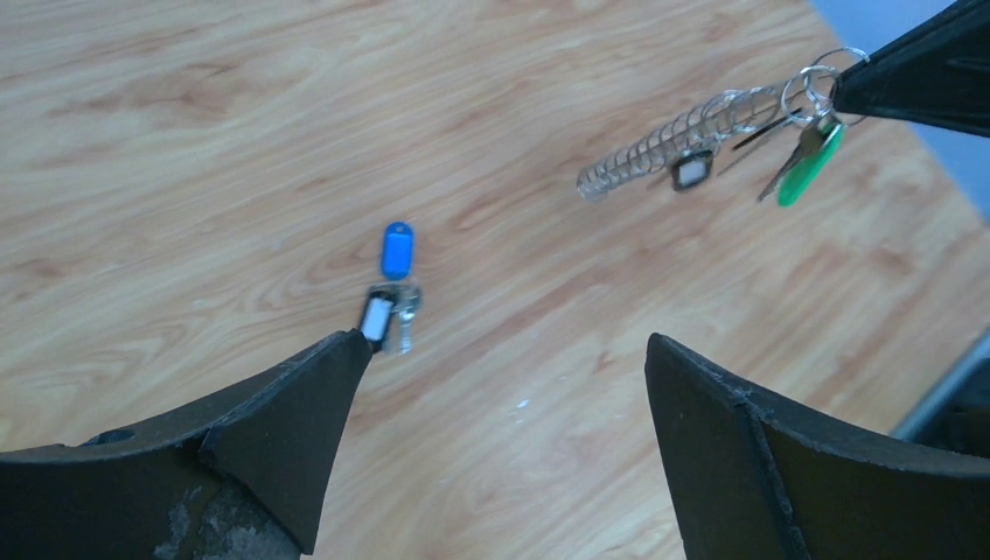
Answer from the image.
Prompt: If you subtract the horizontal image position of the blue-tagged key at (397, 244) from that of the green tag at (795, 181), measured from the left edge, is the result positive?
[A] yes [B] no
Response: A

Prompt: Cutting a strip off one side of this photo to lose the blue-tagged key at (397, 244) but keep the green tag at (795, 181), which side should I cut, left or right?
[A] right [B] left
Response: B

